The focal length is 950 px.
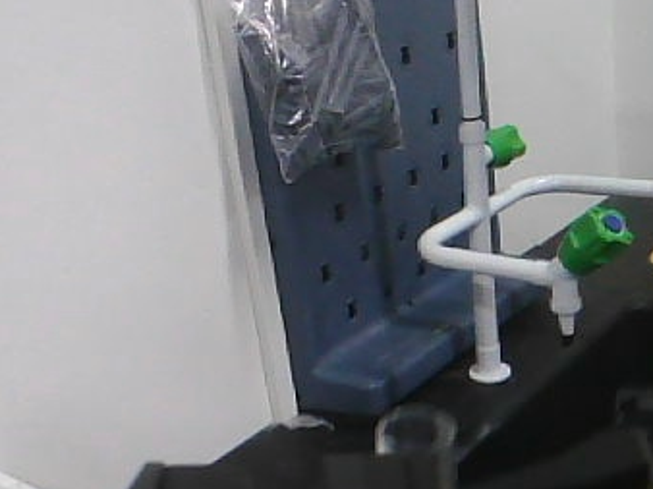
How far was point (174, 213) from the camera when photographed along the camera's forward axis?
2.858 feet

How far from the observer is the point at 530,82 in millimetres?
1353

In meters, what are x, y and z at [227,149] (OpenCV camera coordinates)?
(-0.096, -0.091, 0.916)

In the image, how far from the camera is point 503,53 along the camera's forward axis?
1.28 m

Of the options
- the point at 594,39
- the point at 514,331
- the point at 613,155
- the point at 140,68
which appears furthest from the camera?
the point at 613,155

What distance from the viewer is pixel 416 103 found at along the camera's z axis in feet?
3.60

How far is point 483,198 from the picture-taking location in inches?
38.57

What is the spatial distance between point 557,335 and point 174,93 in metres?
0.54

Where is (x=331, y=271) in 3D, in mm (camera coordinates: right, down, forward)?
(5, 29, 1012)

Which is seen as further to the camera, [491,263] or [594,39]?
[594,39]

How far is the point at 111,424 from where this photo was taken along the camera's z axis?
0.83m

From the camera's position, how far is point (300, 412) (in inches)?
39.59

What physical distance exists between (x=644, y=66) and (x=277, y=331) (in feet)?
2.83

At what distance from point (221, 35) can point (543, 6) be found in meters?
0.64

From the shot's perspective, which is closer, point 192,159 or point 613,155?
point 192,159

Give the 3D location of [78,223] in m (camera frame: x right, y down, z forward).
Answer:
(-0.208, -0.018, 0.789)

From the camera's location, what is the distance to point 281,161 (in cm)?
86.8

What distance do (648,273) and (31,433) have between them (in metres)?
0.82

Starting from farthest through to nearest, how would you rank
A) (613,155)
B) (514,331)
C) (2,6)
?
(613,155)
(514,331)
(2,6)

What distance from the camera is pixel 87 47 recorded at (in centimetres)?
78.0

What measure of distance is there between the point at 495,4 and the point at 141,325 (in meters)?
0.68

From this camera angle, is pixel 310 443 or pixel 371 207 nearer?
pixel 310 443

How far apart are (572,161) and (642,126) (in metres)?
0.16
